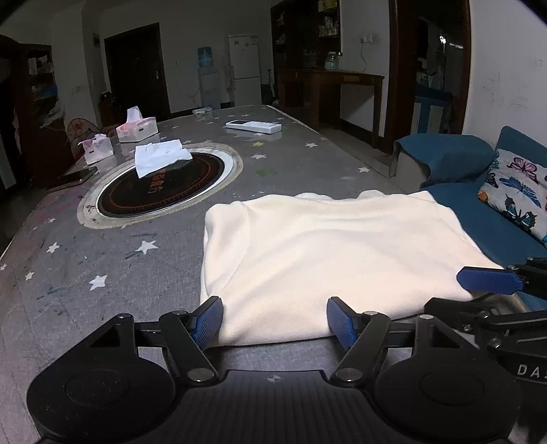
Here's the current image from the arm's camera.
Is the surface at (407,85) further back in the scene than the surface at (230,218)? yes
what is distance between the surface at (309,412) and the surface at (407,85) Measured in 3D, the distance from the surface at (309,412) to the surface at (407,85) is 261.1 centimetres.
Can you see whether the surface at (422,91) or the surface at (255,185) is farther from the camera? Of the surface at (422,91) and the surface at (255,185), the camera is farther from the surface at (422,91).
